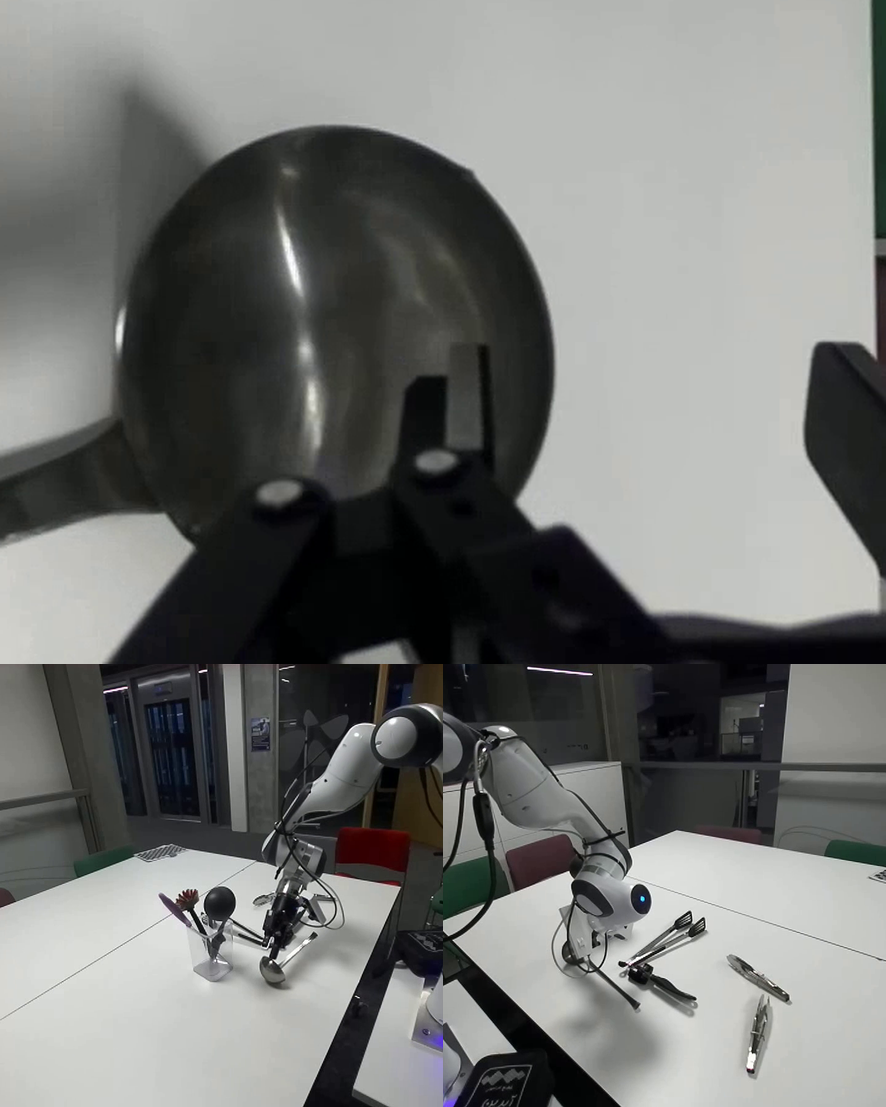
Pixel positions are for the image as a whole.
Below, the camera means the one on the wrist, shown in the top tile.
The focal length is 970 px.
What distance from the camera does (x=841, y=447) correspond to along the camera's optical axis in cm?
15.5

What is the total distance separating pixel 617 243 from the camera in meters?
0.384

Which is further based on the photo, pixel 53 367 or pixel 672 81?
pixel 672 81

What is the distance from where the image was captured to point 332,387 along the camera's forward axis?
0.219 m

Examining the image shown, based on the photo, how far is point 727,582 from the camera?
20.28 inches

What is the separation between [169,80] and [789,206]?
45.1 cm

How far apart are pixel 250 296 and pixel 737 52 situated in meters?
0.358

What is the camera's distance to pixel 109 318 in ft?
0.646

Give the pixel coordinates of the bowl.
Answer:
(343, 259)

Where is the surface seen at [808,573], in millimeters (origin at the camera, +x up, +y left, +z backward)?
(-161, -245, -651)

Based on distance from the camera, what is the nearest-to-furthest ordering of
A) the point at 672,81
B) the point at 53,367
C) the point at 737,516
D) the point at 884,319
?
the point at 53,367
the point at 672,81
the point at 737,516
the point at 884,319

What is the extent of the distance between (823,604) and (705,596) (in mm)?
246

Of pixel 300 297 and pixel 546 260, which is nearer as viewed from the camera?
pixel 300 297

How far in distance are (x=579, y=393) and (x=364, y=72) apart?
0.530ft

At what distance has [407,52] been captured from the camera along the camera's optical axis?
267 mm

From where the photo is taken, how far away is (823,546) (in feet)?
2.220

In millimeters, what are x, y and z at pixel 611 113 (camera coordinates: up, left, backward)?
(85, -66, -373)

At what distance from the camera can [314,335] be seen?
21.7 cm
